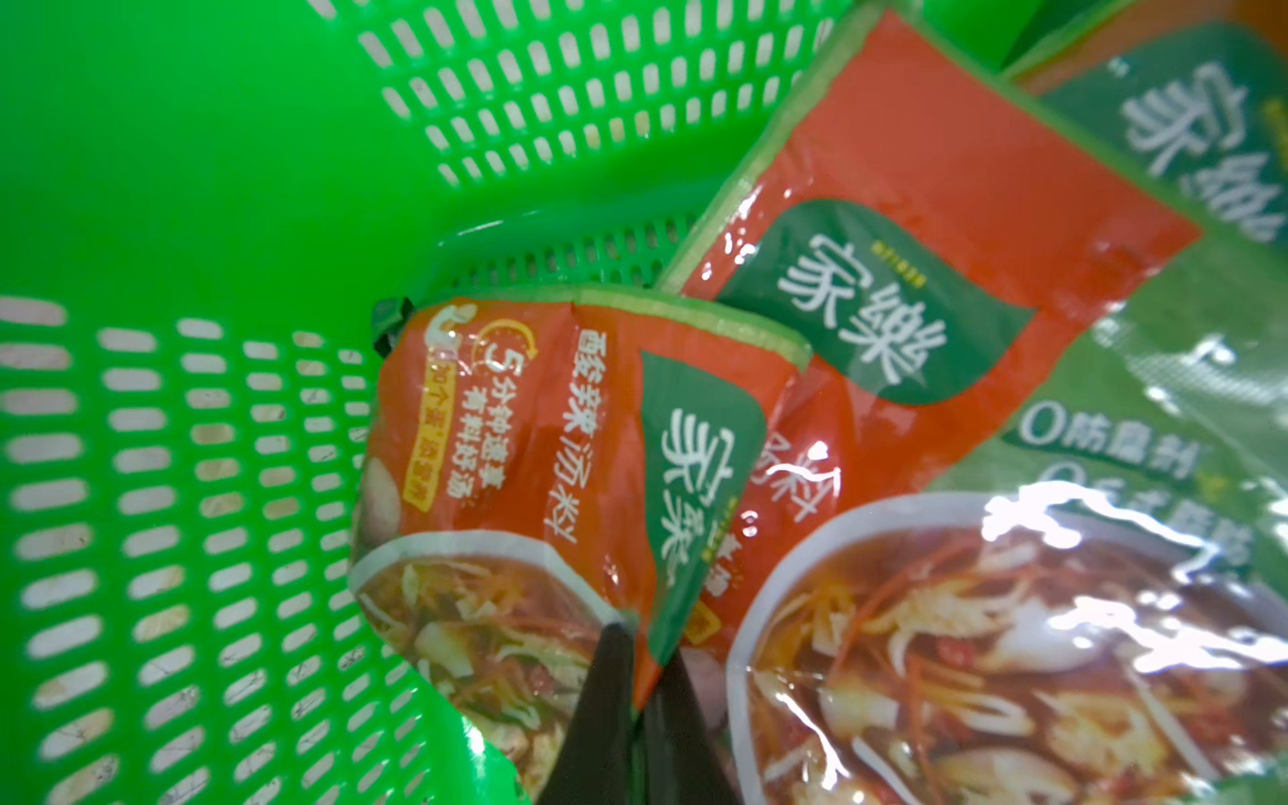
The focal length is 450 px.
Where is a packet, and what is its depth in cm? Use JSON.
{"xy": [574, 417], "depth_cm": 8.8}
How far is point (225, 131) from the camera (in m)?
0.09
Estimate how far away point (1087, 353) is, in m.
0.07
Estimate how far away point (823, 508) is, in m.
0.08
